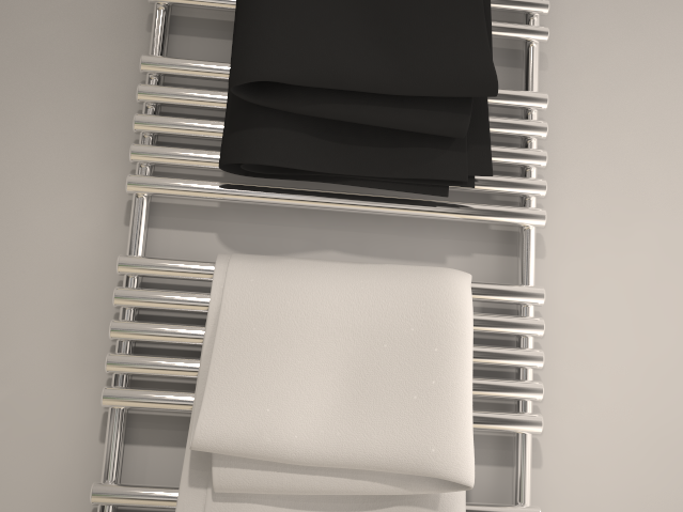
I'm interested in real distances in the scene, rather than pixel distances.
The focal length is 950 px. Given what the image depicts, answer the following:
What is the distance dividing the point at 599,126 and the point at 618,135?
3cm

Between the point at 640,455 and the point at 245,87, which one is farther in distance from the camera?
the point at 640,455

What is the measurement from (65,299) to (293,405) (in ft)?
0.94

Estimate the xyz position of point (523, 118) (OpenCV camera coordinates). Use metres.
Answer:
(0.22, -0.16, 1.11)

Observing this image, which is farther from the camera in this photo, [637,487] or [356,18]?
[637,487]

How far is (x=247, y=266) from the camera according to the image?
1.01 metres

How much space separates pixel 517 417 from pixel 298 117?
402 mm

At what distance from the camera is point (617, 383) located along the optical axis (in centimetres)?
111

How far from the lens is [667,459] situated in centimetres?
111

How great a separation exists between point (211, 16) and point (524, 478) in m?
0.63

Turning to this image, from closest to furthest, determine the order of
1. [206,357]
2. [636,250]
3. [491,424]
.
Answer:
1. [206,357]
2. [491,424]
3. [636,250]

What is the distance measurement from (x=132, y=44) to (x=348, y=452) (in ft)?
1.72

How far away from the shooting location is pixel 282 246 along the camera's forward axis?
1.08m

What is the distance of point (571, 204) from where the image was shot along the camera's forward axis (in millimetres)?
1129

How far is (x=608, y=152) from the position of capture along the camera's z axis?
3.75 ft

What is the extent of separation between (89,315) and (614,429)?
1.98 ft

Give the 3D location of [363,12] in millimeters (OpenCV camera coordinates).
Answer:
(24, -263, 1003)

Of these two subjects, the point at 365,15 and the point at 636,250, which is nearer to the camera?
the point at 365,15

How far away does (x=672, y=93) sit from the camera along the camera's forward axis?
116 cm

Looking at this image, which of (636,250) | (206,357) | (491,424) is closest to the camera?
(206,357)

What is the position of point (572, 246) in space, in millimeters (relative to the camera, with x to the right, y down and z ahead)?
(272, -12, 1122)

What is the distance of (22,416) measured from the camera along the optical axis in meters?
1.03

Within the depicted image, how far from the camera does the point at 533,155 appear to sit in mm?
1083
